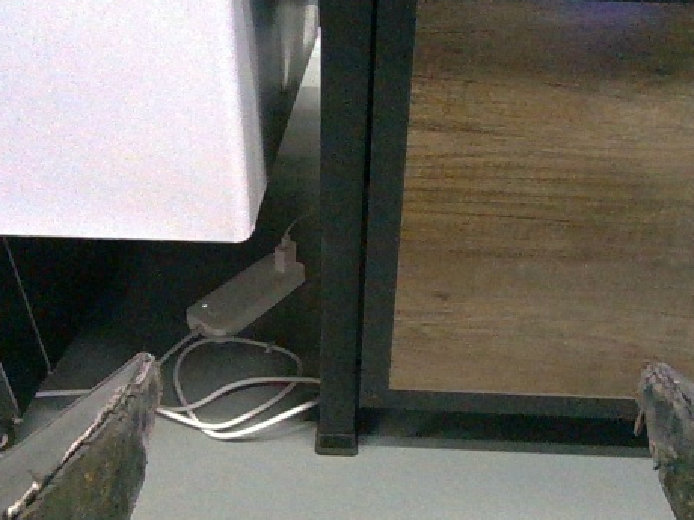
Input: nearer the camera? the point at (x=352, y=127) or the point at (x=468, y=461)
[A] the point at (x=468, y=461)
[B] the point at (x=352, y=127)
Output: [B]
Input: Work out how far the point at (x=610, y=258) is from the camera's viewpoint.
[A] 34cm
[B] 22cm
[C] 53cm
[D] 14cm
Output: [C]
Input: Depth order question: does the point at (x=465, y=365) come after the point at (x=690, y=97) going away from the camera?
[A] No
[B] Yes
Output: [B]
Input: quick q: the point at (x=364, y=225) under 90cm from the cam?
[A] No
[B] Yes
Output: [B]
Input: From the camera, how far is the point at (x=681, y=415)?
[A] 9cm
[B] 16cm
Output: [A]
